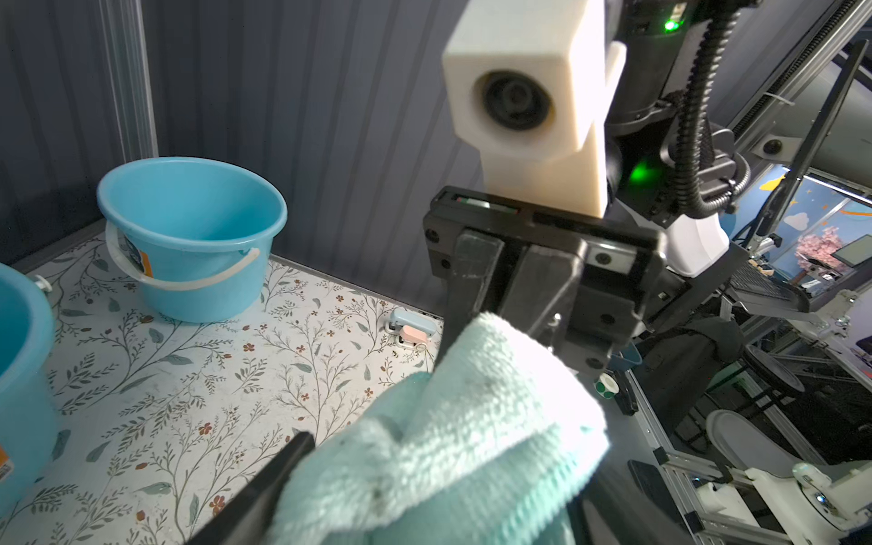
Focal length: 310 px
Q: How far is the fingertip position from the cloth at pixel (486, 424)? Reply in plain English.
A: The gap from the gripper tips to the cloth at pixel (486, 424) is around 0.038 meters.
